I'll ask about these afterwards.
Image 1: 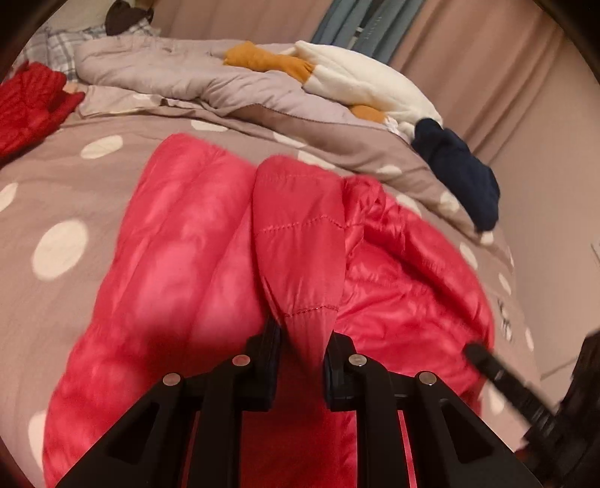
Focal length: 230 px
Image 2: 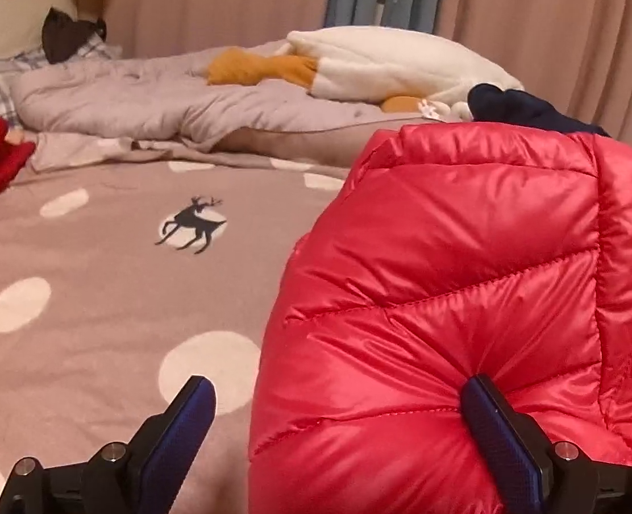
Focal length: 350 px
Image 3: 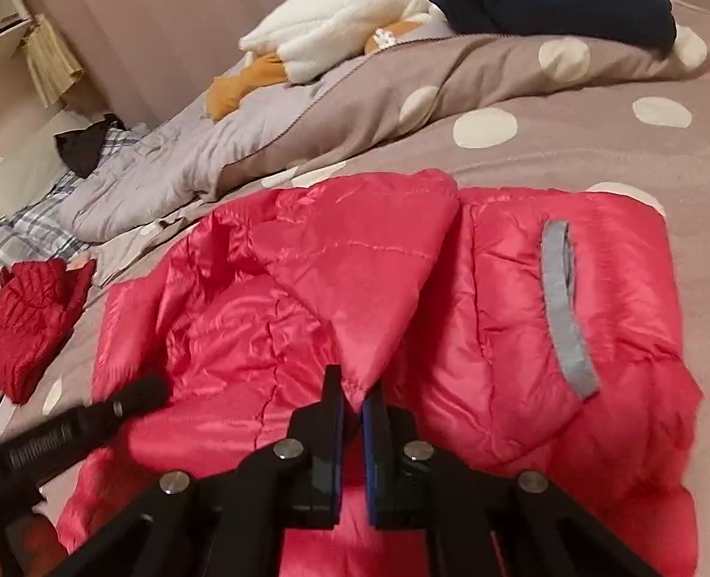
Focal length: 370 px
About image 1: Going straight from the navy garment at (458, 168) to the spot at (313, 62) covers 43 cm.
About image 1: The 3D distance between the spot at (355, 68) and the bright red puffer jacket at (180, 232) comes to 59 cm.
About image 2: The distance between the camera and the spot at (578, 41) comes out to 85 cm.
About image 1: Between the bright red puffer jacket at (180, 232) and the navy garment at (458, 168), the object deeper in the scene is the navy garment.
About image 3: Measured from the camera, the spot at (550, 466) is 10 cm away.
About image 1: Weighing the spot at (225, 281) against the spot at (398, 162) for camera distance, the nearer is the spot at (225, 281).
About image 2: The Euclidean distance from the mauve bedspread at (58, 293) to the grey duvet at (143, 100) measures 50 cm.
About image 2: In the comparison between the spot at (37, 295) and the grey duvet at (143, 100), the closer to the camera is the spot at (37, 295).
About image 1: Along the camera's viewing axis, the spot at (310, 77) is 44 cm out.
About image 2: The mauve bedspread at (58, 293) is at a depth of 24 cm.
